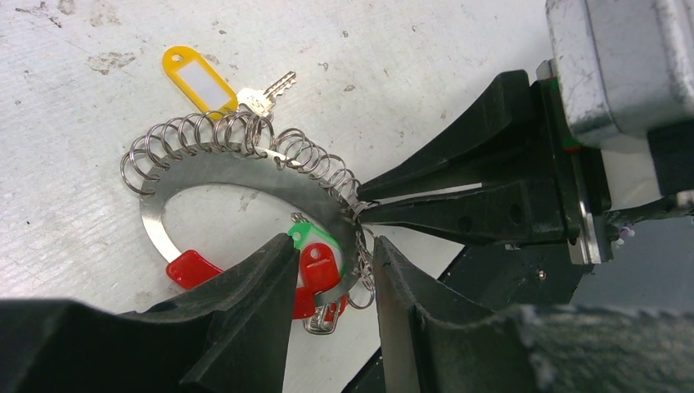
**Question:** Would shoving the red-tagged key at (191, 270) leftward bring it closer to the middle of the picture?
**Answer:** No.

**Question:** If the robot was trying to centre the red-tagged key at (191, 270), did its aim overshoot to the right?
**Answer:** Yes.

